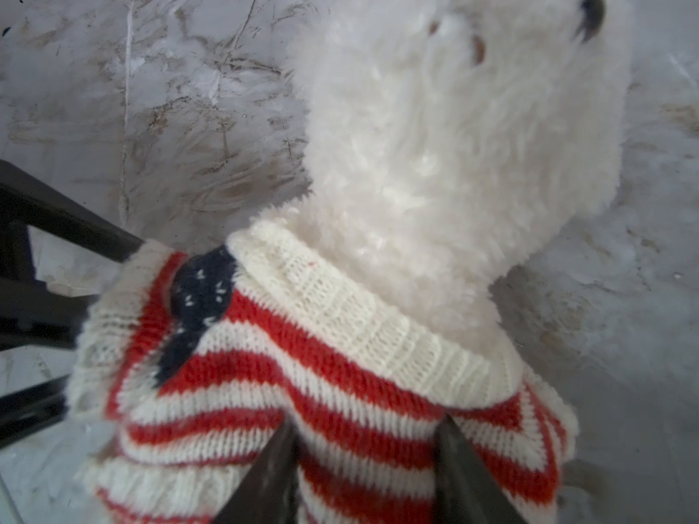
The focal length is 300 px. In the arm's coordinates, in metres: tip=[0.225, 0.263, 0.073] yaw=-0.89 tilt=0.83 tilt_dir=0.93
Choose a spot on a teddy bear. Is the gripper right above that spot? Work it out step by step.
Teddy bear: pixel (328, 324)
Spot straight below the gripper: (363, 427)
Gap right in the image ≈ -0.001 m
Gap up in the image ≈ 0.027 m
Image right, in the arm's axes = (cos(yaw), sin(yaw)) = (cos(-0.89), sin(-0.89)) = (0.629, -0.777)
Image up, in the arm's axes = (-sin(yaw), cos(yaw)) = (0.777, 0.629)
Move = gap right · image right + gap up · image up = -0.001 · (0.629, -0.777) + 0.027 · (0.777, 0.629) = (0.020, 0.018) m
Target = tip + move = (0.225, 0.263) + (0.020, 0.018) = (0.245, 0.281) m
Distance to move = √(0.020² + 0.018²) = 0.027 m
Lined up (within 0.02 m)? 0.027 ≥ 0.02, so no
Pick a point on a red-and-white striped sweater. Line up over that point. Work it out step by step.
Red-and-white striped sweater: pixel (232, 339)
Spot straight below the gripper: (363, 427)
Gap right in the image ≈ -0.032 m
Gap up in the image ≈ 0.024 m
Image right, in the arm's axes = (cos(yaw), sin(yaw)) = (cos(-0.89), sin(-0.89)) = (0.629, -0.777)
Image up, in the arm's axes = (-sin(yaw), cos(yaw)) = (0.777, 0.629)
Move = gap right · image right + gap up · image up = -0.032 · (0.629, -0.777) + 0.024 · (0.777, 0.629) = (-0.001, 0.040) m
Target = tip + move = (0.225, 0.263) + (-0.001, 0.040) = (0.224, 0.303) m
Distance to move = √((-0.001)² + 0.040²) = 0.040 m
Already lined up (within 0.02 m)? 0.040 ≥ 0.02, so no
